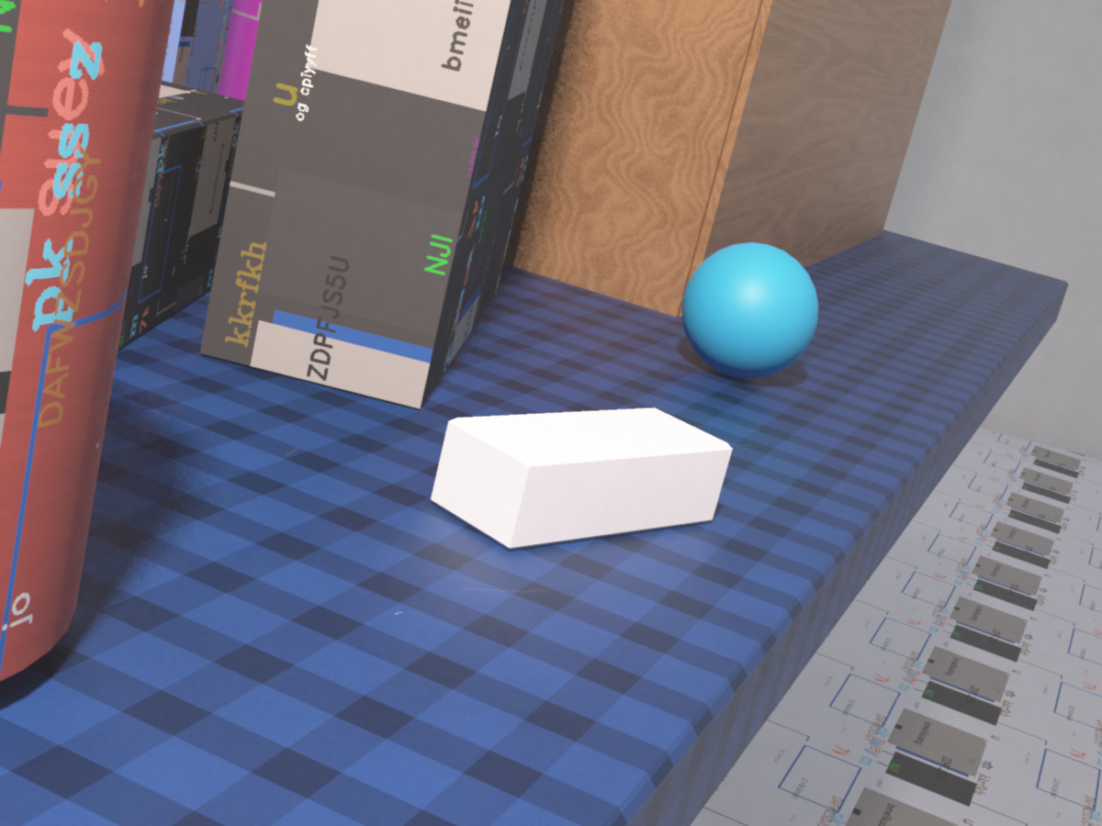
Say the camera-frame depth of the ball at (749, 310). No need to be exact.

~49cm

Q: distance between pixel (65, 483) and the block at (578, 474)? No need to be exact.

~13cm

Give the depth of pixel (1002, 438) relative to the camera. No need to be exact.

~353cm

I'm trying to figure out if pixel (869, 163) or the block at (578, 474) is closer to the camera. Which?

the block at (578, 474)

